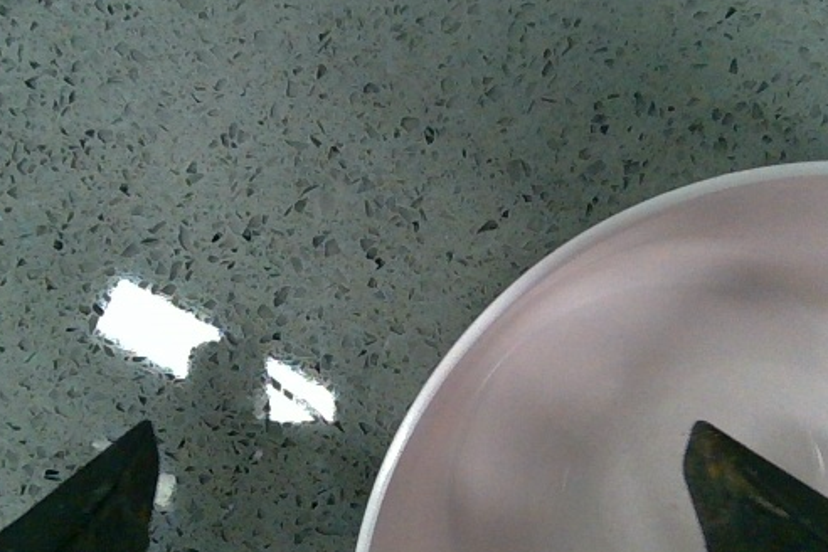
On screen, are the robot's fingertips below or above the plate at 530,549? above
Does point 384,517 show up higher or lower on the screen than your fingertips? lower
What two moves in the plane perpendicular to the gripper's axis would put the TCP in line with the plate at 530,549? right 2.5 centimetres, then down 3.4 centimetres
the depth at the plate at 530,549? approximately 12.4 centimetres
